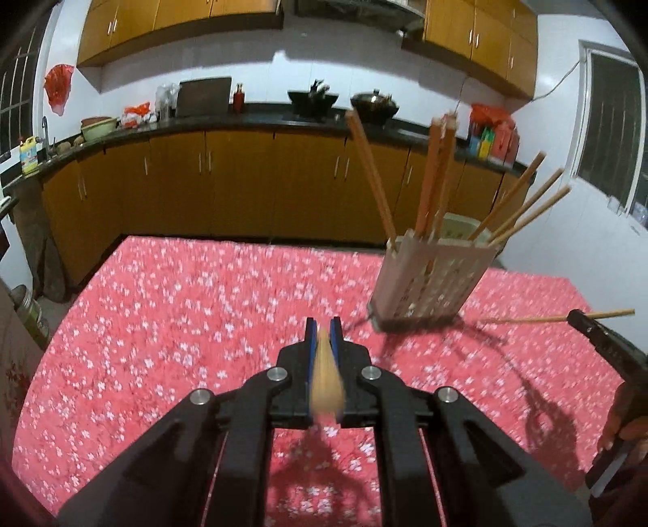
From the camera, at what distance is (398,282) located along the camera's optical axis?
0.263m

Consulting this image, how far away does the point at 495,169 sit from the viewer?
1361mm

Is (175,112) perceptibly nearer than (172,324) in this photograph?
No

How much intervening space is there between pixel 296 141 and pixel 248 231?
0.631 metres

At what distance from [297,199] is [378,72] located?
1.199m

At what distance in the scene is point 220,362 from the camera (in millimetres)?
244

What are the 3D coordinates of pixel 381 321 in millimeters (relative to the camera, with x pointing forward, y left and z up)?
(304, -74, -72)

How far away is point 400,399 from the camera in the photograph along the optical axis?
6.1 centimetres

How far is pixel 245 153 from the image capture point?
3.982ft

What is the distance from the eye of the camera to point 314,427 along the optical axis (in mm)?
202

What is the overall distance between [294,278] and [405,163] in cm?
125.0

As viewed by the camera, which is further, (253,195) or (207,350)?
(253,195)

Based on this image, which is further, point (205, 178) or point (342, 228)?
point (342, 228)

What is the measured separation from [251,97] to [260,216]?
0.945 meters

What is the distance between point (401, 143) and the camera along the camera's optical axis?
4.116 ft

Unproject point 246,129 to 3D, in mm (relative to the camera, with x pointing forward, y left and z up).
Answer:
(1136, 403, 714)

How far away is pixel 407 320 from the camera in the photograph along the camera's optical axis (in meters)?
0.307

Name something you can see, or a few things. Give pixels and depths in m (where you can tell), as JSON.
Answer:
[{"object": "red flowered cloth", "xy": [182, 304], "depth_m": 0.298}, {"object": "chopstick", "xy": [326, 385]}, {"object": "white perforated utensil holder", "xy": [429, 280], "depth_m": 0.265}]
